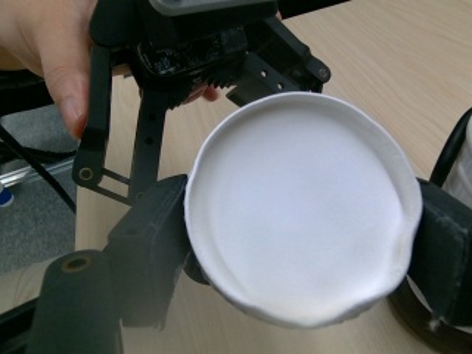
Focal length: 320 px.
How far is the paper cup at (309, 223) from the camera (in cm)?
7.7
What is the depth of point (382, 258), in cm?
7.7
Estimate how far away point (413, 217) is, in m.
0.078
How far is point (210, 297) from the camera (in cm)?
24.0
